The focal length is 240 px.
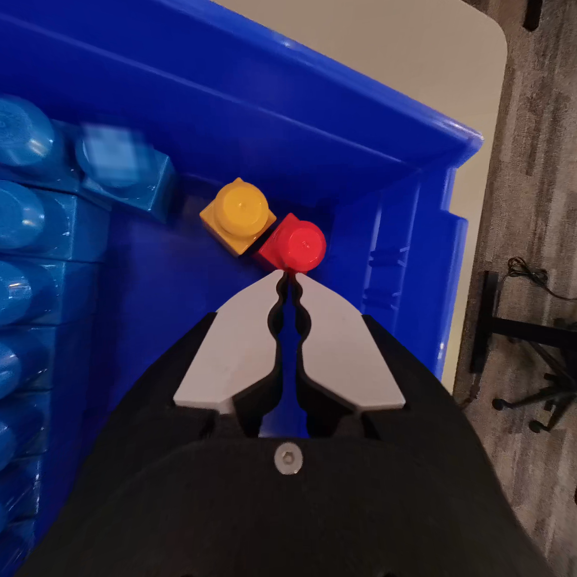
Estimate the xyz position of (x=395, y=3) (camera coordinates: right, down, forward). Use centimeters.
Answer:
(8.5, -22.9, 19.4)

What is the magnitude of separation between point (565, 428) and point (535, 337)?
1.198 m

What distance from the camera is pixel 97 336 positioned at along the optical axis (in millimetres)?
154

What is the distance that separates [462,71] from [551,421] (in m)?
2.131

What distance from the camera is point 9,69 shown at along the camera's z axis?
0.095 metres

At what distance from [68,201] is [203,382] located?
11.3 centimetres

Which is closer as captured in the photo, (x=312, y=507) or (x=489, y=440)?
(x=312, y=507)

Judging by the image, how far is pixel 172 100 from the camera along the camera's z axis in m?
0.101

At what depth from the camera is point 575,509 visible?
1.743 meters

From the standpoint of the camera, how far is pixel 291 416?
19.6 cm

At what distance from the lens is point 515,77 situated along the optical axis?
4.111 ft

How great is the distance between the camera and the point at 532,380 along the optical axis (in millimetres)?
1476

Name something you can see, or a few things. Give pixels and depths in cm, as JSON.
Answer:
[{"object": "blue bin", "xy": [281, 93], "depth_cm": 9.1}]

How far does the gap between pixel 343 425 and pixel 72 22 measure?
0.143 meters

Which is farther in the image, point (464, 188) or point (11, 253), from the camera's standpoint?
point (464, 188)

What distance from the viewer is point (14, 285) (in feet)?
0.316

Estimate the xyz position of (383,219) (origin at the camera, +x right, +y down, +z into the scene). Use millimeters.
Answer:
(56, -40, 141)

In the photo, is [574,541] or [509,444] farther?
[574,541]
